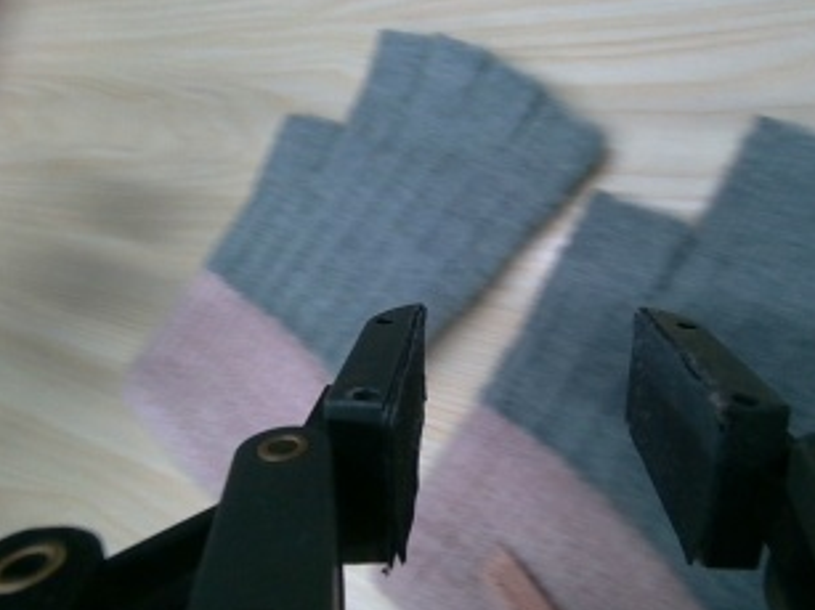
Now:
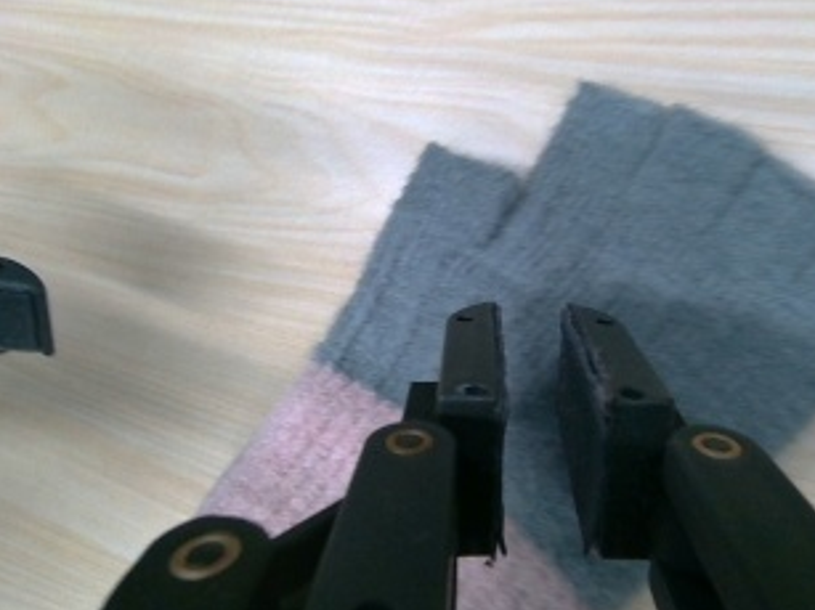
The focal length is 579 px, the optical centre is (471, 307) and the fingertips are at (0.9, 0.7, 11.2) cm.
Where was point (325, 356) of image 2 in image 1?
[215, 268]
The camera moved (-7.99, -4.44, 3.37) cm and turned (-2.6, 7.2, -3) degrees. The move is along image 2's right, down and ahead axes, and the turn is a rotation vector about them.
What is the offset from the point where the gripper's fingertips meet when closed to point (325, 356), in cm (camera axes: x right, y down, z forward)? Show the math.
Same point in image 1: (215, 268)
Lens distortion: small
With the camera's turn undone = (215, 268) rotated by (2.6, -7.2, 3) degrees = (124, 222)
Disparity in x = 124 - 325 = -201 px
Pixels from centre = 124 - 471 = -347 px
Depth = (focal length * move right - pixels from centre * move ahead) / disparity = (579 * (-7.99) - (-347) * 3.37) / (-201) = (-4626.21 - (-1169.39)) / (-201) = -3456.82 / (-201) = 17.2 cm
Right of the camera = (x - centre x) * depth / focal length = (325 - 471) * 17.2 / 579 = -4.3 cm
Down from the camera = (y - centre y) * depth / focal length = (356 - 307) * 17.2 / 579 = 1.5 cm
Offset = (right, down, depth) - fingertips = (-4.3, 1.5, 17.2) - (0.9, 0.7, 11.2) = (-5.2, 0.8, 6.0) cm
Is that point where the fingertips would close? no
